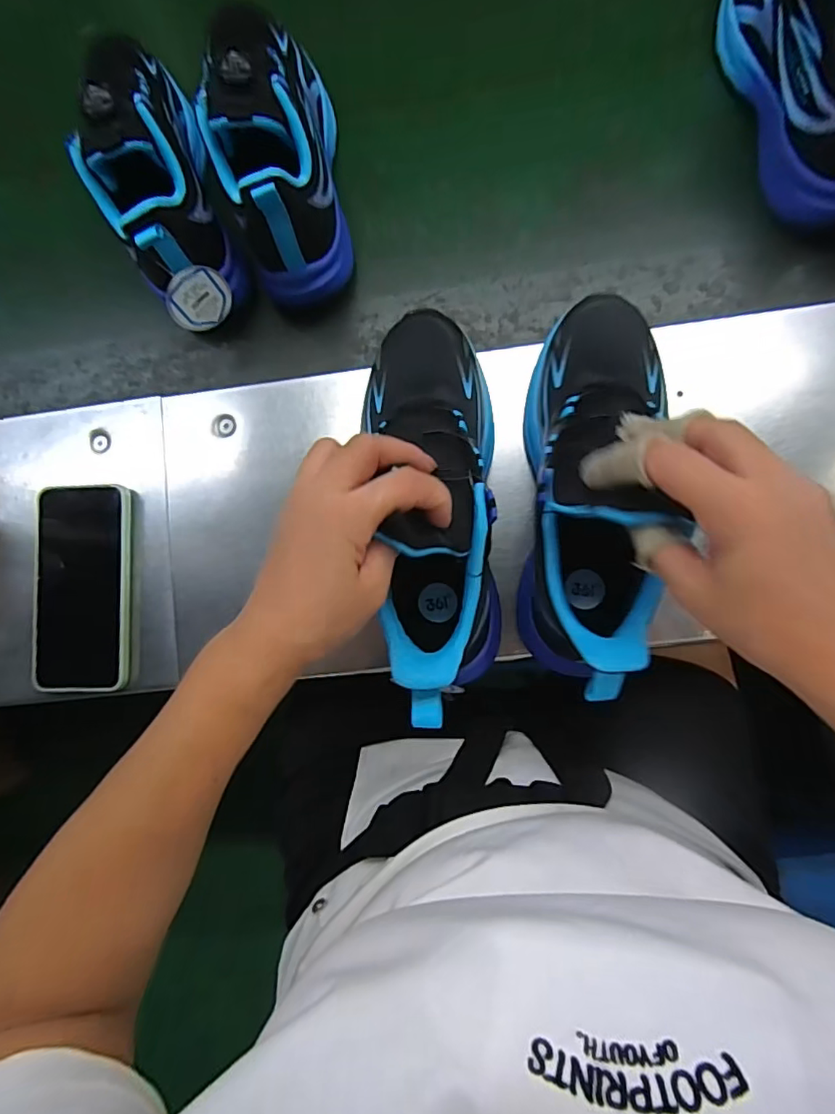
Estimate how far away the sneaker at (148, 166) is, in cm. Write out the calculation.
Edge pixels: (87, 48), (243, 305)
Real size parallel to the image plane ≈ 23.4 cm
Size in the image = √((243 - 87)² + (305 - 48)²) = 301 px
Focal length ≈ 550 px
Distance from the camera = focal length × real size / size in the image = 550 × 23.4 / 301 = 42.8 cm
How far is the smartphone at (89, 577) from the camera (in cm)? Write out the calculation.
Edge pixels: (83, 486), (82, 693)
Real size parallel to the image plane ≈ 16.6 cm
Size in the image = √((83 - 82)² + (693 - 486)²) = 207 px
Distance from the camera = focal length × real size / size in the image = 550 × 16.6 / 207 = 44.1 cm
